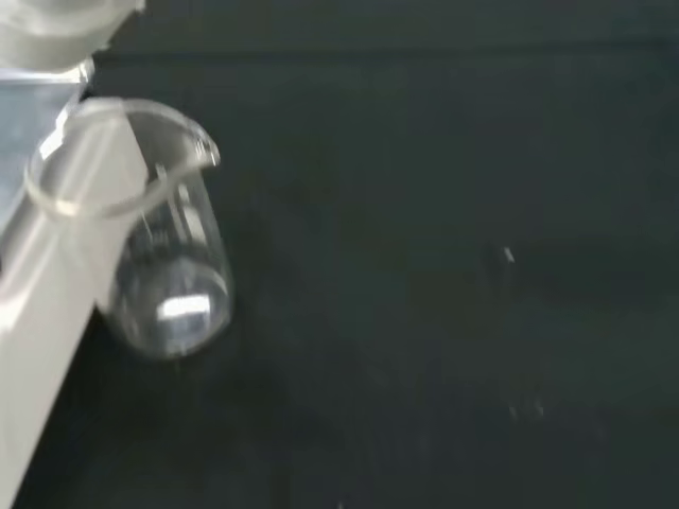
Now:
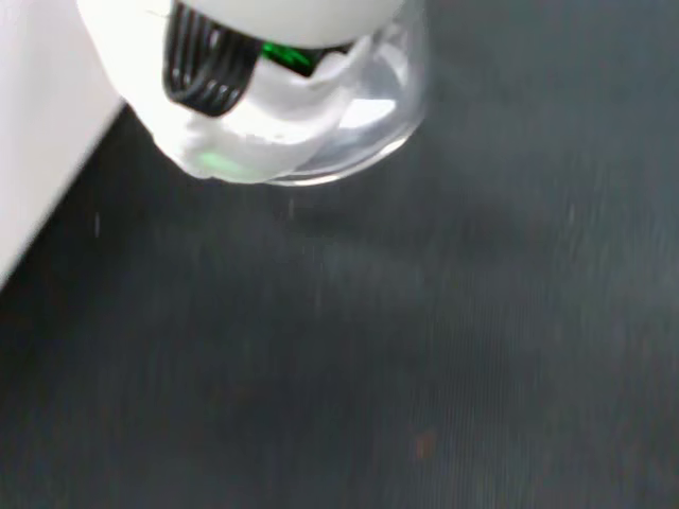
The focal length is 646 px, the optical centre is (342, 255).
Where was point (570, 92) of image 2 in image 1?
[324, 270]
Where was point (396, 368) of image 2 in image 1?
[225, 447]
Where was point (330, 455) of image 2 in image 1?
[194, 494]
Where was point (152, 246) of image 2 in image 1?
[102, 402]
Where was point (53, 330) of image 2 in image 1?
[58, 455]
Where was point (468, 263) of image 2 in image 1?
[264, 384]
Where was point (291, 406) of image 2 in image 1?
[176, 475]
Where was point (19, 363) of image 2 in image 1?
[45, 474]
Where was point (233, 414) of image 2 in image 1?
[149, 483]
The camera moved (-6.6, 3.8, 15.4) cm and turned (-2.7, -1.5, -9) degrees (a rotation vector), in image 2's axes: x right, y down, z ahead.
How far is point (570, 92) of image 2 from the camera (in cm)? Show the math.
In image 1: (324, 270)
Lens distortion: small
With the camera's turn undone = (324, 270) rotated by (2.7, 1.5, 9) degrees = (341, 238)
Parallax in x = 341 - 570 = -229 px
Pixels from centre = 341 - 342 = -1 px
Depth = (focal length · move right - pixels from centre · move ahead) / parallax = (646 · (-6.6) - (-1) · 15.4) / (-229) = (-4263.6 - (-15.4)) / (-229) = -4248.2 / (-229) = 18.6 cm
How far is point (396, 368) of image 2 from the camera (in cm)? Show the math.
In image 1: (225, 447)
Lens distortion: small
With the camera's turn undone = (225, 447) rotated by (2.7, 1.5, 9) degrees = (218, 395)
Parallax in x = 218 - 396 = -178 px
Pixels from centre = 218 - 342 = -124 px
Depth = (focal length · move right - pixels from centre · move ahead) / parallax = (646 · (-6.6) - (-124) · 15.4) / (-178) = (-4263.6 - (-1909.6)) / (-178) = -2354 / (-178) = 13.2 cm
